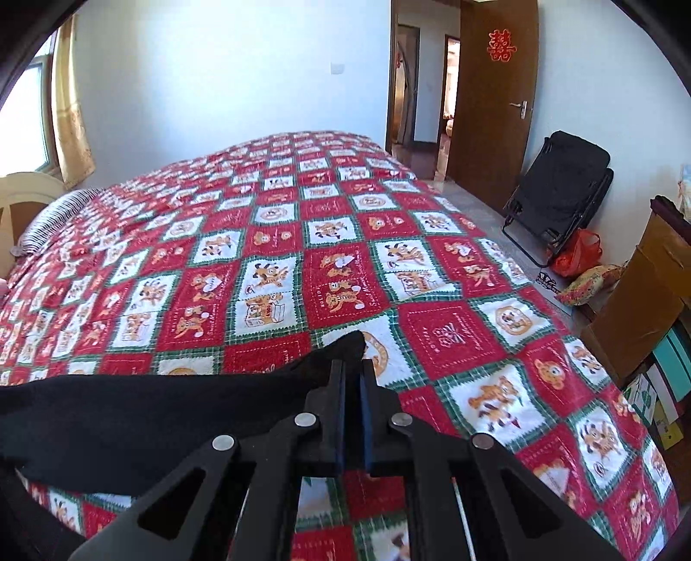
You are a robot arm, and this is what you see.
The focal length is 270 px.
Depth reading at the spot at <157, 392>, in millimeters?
118
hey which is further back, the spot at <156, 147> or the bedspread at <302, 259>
spot at <156, 147>
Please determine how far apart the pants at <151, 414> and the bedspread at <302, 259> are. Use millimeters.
297
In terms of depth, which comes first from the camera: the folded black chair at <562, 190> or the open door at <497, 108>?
folded black chair
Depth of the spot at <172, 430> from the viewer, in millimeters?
108
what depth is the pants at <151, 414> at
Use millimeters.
110
